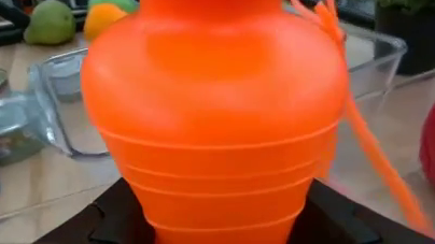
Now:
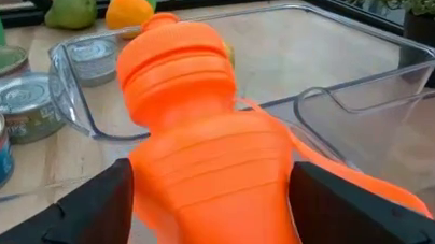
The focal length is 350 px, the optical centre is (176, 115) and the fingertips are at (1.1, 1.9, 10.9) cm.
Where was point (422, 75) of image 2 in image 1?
[391, 67]
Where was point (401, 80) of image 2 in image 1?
[376, 71]
